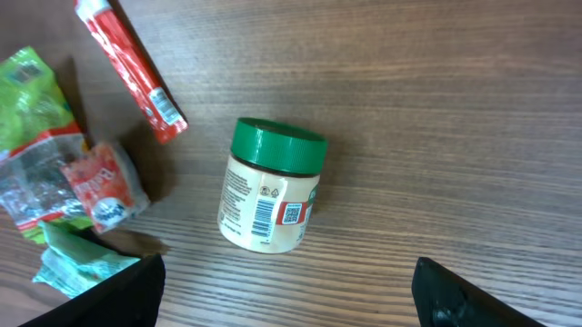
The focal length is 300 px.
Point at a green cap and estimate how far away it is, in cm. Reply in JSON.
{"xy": [274, 144], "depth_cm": 18.0}
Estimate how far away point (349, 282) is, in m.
0.25
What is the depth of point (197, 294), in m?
0.30
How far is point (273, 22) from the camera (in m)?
0.23
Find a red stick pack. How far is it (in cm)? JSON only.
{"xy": [110, 33], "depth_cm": 26.0}
